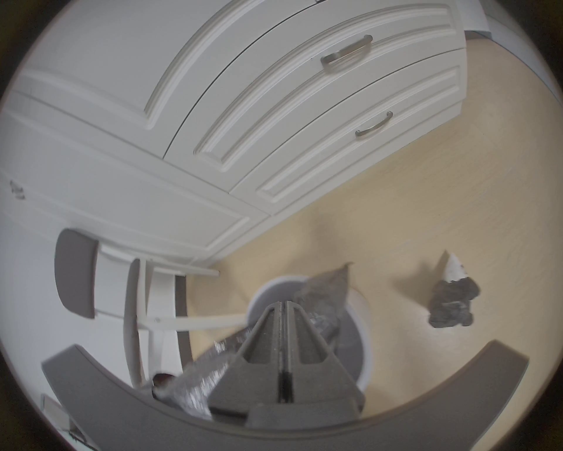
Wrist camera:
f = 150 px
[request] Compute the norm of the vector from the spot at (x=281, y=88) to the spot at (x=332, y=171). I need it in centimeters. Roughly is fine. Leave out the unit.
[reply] 26
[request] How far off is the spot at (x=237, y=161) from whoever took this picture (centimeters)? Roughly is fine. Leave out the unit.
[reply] 32
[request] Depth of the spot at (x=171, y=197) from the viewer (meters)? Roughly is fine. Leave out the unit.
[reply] 0.35
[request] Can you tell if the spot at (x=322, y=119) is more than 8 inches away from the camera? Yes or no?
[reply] Yes
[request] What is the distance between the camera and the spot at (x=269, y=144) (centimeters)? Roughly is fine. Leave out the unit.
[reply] 30
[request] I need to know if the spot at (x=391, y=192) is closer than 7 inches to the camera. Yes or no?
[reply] No
